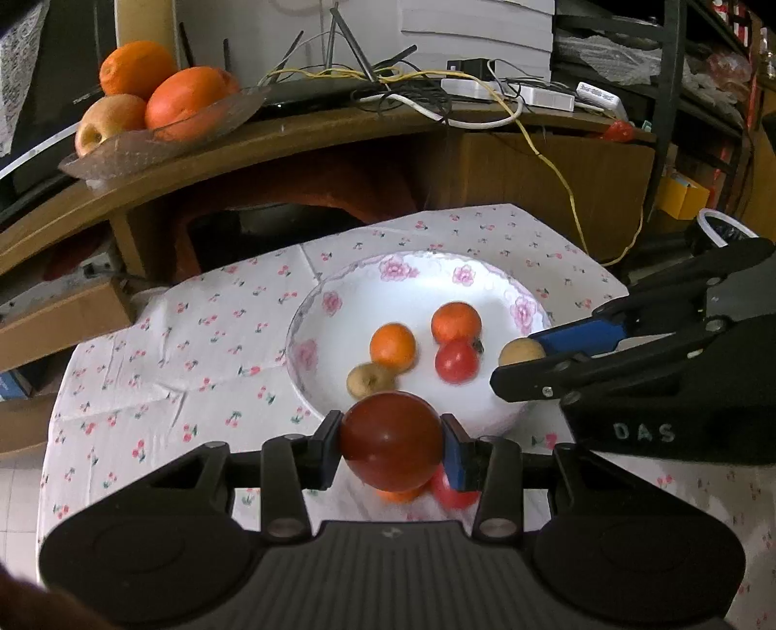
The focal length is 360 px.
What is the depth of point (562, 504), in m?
0.072
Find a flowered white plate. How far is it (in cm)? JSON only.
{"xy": [392, 268], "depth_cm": 30.6}
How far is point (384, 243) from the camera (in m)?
0.380
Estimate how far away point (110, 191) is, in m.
0.239
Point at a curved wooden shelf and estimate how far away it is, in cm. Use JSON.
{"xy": [300, 141], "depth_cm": 31.0}
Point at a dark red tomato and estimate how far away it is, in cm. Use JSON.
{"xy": [388, 436], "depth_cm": 12.6}
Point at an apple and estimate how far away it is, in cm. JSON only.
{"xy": [116, 117], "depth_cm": 21.2}
